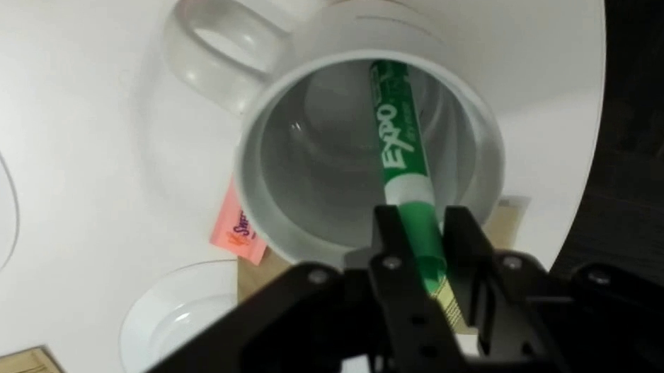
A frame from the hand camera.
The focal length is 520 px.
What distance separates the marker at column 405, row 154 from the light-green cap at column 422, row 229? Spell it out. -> Three centimetres
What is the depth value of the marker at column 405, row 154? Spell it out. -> Nineteen centimetres
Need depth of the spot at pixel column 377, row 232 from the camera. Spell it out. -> Fifteen centimetres
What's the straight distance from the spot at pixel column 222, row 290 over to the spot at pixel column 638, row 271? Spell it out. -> One hundred twenty-two centimetres
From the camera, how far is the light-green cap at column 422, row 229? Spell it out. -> Sixteen centimetres
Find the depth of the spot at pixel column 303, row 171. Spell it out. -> Twenty-three centimetres
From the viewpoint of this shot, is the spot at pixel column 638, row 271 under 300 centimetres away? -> Yes
